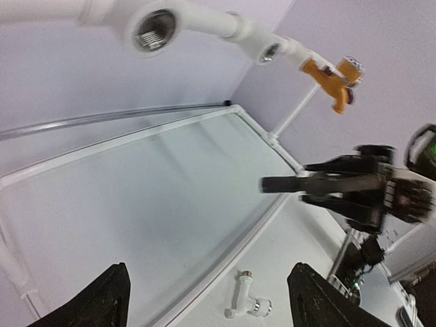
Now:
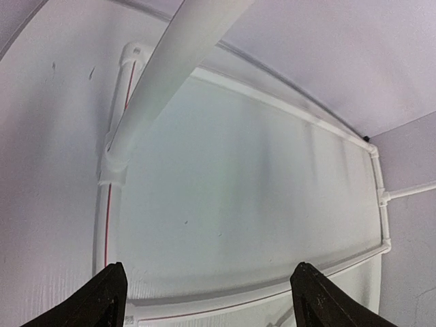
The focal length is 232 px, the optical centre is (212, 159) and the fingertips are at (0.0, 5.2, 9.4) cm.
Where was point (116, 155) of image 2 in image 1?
[13, 274]
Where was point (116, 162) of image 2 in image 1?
[19, 277]
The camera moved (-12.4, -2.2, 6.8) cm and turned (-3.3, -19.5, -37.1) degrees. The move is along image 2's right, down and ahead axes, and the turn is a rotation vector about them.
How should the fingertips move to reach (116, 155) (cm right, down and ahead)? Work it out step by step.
Match in image 1: (13, 274)
Lens distortion: too large to triangulate
Estimated depth ≈ 23.0 cm
Right of the camera ≈ -10.0 cm
Down from the camera ≈ -0.4 cm
From the fingertips = (right, down, depth) − fingertips = (-10.0, -0.4, 23.0) − (0.0, 5.2, 9.4) = (-10.0, -5.6, 13.6) cm
Between the fingers? no
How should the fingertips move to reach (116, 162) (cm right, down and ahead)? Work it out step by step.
Match in image 1: (19, 277)
Lens distortion: too large to triangulate
Estimated depth ≈ 24.3 cm
Right of the camera ≈ -10.6 cm
Down from the camera ≈ 0.4 cm
From the fingertips = (right, down, depth) − fingertips = (-10.6, 0.4, 24.3) − (0.0, 5.2, 9.4) = (-10.6, -4.8, 14.9) cm
Between the fingers? no
